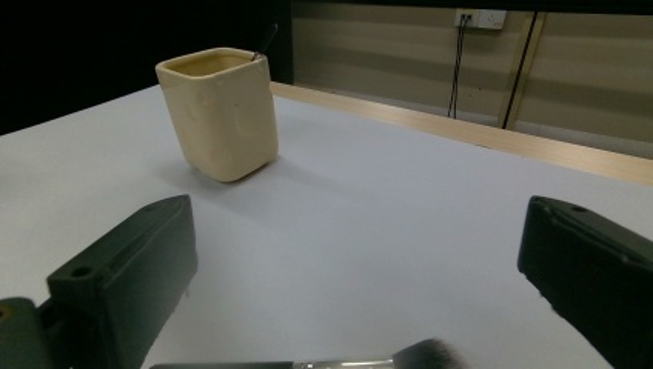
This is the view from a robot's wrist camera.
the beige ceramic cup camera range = 10.9 inches
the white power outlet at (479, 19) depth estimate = 47.6 inches
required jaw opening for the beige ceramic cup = 3.9 inches
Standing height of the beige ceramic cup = 4.2 inches
